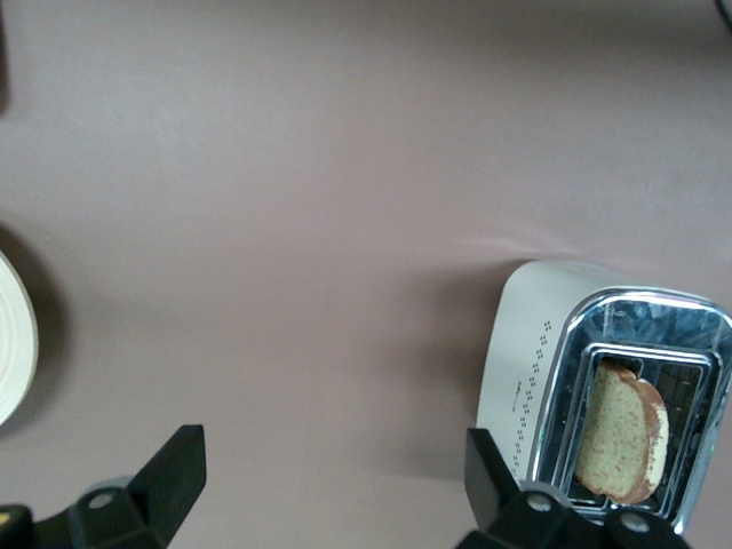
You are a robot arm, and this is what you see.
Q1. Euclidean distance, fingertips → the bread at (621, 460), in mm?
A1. 306 millimetres.

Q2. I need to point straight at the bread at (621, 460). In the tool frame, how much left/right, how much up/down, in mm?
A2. 219 millimetres to the right, 113 millimetres down.

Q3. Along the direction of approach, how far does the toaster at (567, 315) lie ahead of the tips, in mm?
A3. 202 millimetres.

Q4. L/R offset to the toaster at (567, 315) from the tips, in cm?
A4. 17.7 centimetres to the right.

